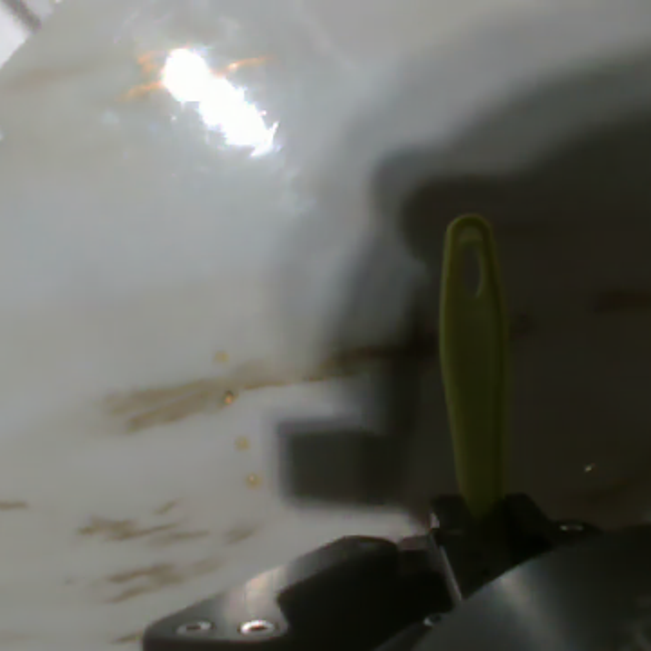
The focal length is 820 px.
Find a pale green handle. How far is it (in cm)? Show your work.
Location: (472, 315)
Opposite edges: (442, 367), (507, 367)
Apparent size = 507 - 442 = 65 px
Real size ≈ 1.6 cm
Distance = focal length × real size / apparent size = 820 × 1.6 / 65 = 20.2 cm
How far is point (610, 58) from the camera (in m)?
0.23
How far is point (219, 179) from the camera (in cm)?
23.5
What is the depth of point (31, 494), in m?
0.25
